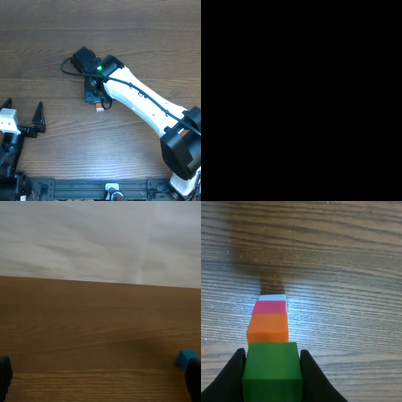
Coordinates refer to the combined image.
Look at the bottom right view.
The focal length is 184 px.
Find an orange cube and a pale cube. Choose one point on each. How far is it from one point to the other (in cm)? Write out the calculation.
Orange cube: at (267, 329), depth: about 11.4 cm
Pale cube: at (273, 297), depth: about 17.4 cm
Gap across the image: about 2.2 cm
Depth gap = 17.4 - 11.4 = 6.0 cm
Straight-line distance = sqrt(gap across the image^2 + depth gap^2) = sqrt(2.2^2 + 6.0^2) = 6.4 cm
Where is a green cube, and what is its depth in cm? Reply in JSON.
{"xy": [271, 363], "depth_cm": 8.3}
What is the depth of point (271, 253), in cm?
16.8
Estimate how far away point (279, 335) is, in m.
0.110
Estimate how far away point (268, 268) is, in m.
0.173
